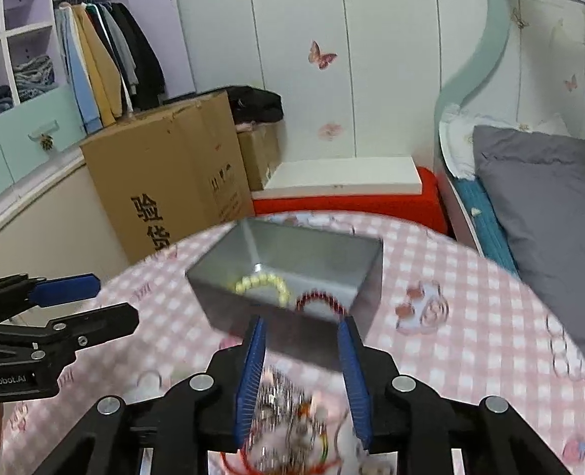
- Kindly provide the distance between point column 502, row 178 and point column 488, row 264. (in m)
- 0.73 metres
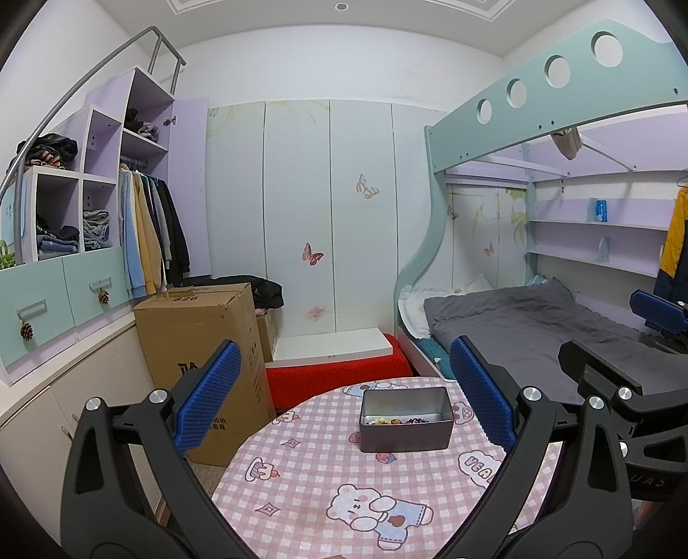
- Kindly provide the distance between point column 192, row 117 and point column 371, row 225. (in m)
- 1.31 metres
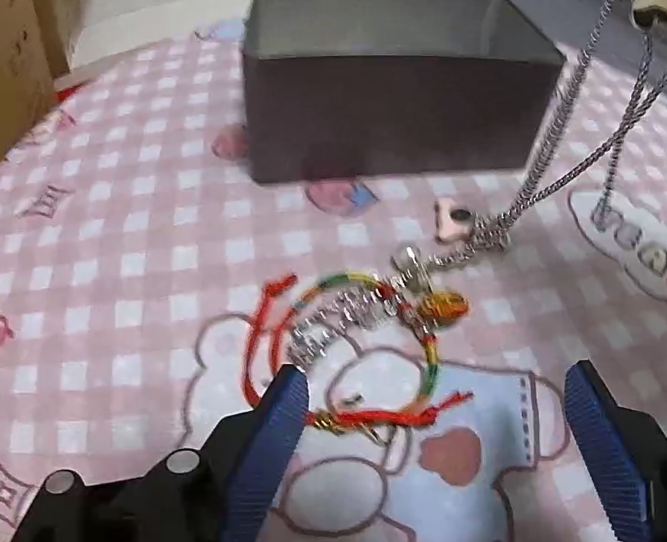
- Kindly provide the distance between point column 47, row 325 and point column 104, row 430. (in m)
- 0.05 metres
